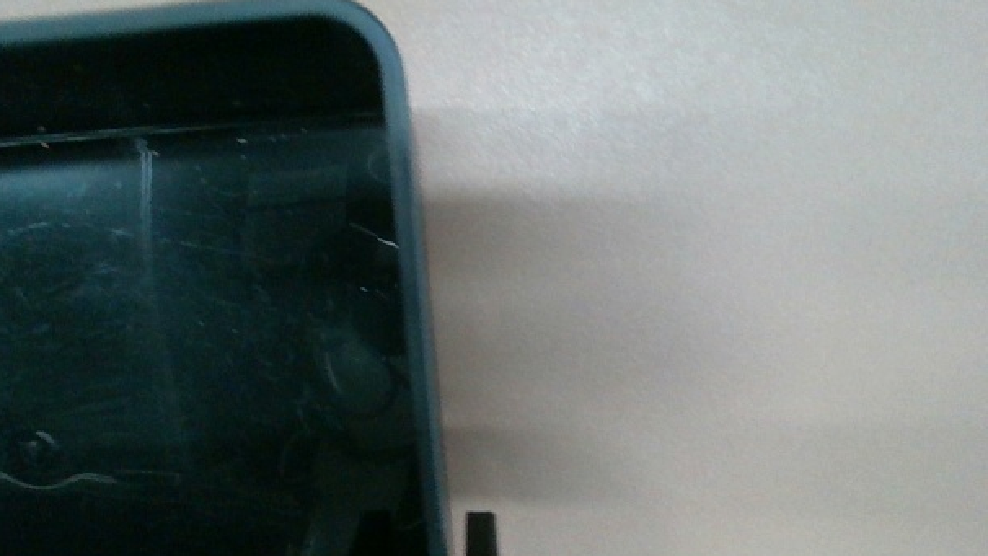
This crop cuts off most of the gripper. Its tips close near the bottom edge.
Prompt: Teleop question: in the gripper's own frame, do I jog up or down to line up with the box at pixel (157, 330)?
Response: up

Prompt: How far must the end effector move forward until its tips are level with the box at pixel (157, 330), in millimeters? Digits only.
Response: 43

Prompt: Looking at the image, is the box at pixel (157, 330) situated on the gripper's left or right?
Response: left

